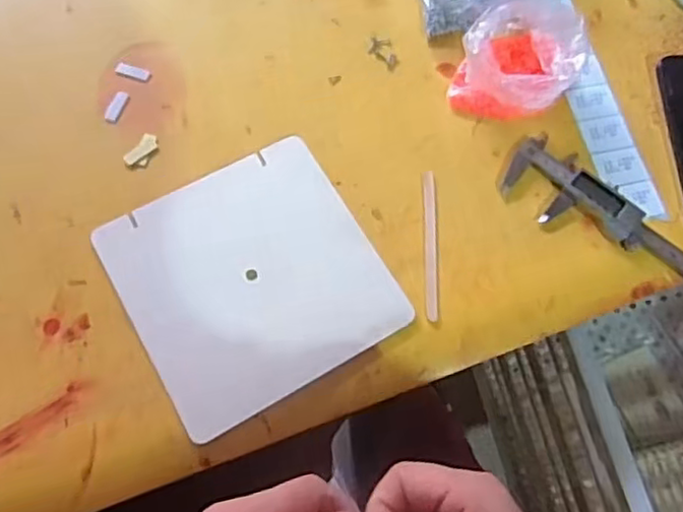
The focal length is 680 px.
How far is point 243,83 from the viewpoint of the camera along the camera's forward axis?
1.847 ft

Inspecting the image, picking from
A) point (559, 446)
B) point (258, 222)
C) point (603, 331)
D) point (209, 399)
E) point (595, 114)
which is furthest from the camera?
point (603, 331)

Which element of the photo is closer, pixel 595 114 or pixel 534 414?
pixel 595 114

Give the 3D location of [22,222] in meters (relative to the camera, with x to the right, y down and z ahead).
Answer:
(-0.239, -0.025, 0.508)

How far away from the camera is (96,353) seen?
474mm

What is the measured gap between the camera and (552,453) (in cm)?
71.2

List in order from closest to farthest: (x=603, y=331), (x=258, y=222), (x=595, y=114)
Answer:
(x=258, y=222)
(x=595, y=114)
(x=603, y=331)

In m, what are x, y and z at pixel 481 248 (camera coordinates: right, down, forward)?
(0.107, -0.006, 0.519)

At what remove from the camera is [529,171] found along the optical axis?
0.543 m

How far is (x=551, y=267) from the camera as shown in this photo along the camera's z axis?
516mm

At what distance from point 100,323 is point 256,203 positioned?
144 mm

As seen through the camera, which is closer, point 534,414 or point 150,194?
point 150,194

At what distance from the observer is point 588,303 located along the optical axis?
1.688ft

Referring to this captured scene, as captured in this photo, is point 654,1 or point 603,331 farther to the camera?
point 603,331

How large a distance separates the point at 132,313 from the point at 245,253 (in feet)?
0.298

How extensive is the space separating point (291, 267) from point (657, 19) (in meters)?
0.412

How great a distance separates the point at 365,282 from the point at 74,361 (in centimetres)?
21.2

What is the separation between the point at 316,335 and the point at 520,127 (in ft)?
0.807

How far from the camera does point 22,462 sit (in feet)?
1.452

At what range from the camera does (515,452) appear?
2.691 ft

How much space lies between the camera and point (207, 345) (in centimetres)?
47.4

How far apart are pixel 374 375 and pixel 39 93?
1.149 feet

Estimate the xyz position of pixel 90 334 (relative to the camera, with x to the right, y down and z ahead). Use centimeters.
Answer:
(-17.7, 5.6, 47.8)
